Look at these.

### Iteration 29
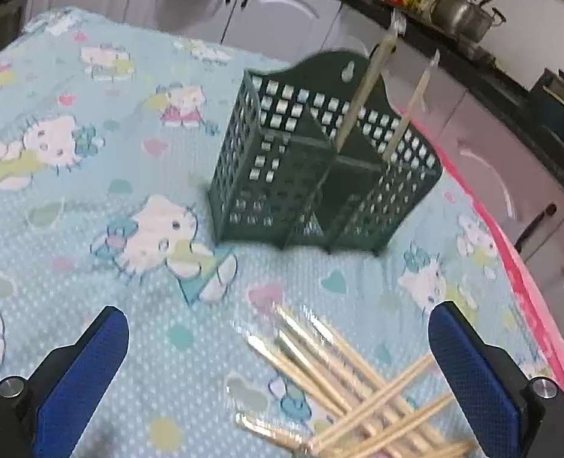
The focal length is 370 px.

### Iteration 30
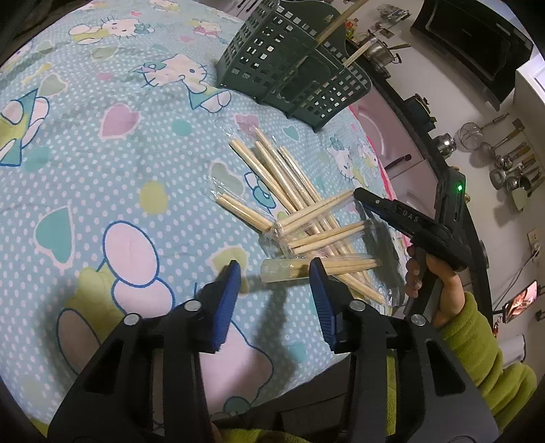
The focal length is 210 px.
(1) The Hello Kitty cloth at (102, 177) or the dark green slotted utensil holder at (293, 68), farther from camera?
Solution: dark green slotted utensil holder
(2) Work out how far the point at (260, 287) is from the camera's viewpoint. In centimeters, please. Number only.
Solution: 12.9
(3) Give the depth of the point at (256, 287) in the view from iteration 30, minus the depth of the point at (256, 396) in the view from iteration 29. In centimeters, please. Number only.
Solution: -8.5
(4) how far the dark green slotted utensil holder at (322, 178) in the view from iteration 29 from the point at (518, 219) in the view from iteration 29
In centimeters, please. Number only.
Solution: 53.9
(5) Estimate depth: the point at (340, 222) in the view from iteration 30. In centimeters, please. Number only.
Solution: 22.5
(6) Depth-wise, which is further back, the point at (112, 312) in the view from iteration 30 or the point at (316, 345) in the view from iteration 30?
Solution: point at (316, 345) in the view from iteration 30
